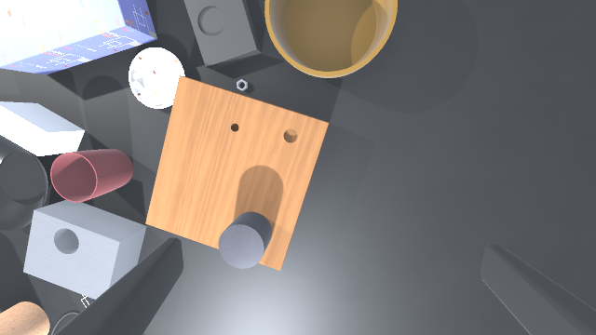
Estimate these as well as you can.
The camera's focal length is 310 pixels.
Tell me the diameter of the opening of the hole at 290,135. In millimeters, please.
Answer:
17
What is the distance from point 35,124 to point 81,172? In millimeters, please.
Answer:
78
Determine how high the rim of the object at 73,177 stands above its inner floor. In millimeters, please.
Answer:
69
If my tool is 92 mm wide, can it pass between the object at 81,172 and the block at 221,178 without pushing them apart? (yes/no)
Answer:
no
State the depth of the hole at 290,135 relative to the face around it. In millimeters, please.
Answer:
7
